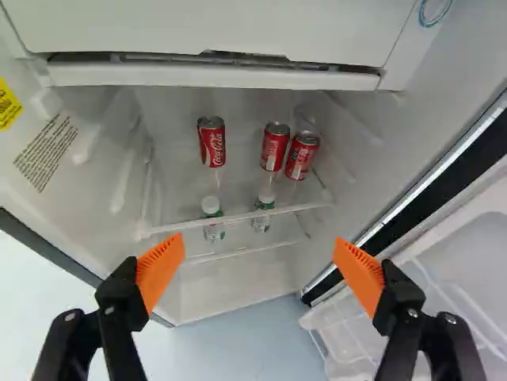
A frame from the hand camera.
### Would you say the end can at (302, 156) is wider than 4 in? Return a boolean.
False

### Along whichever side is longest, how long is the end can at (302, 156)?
4.4 in

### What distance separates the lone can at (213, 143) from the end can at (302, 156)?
7.5 in

